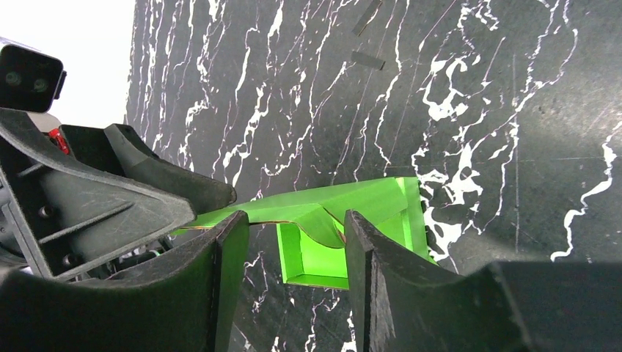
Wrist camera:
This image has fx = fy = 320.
relative depth pixel [401, 56] wrt pixel [16, 211] ... 6.5 centimetres
pixel [289, 295] vs pixel [133, 302] nearer camera ... pixel [133, 302]
depth excess of pixel [505, 67] over pixel [444, 279] ... 14.6 centimetres
lens-to-pixel [459, 185] distance ... 20.7 centimetres
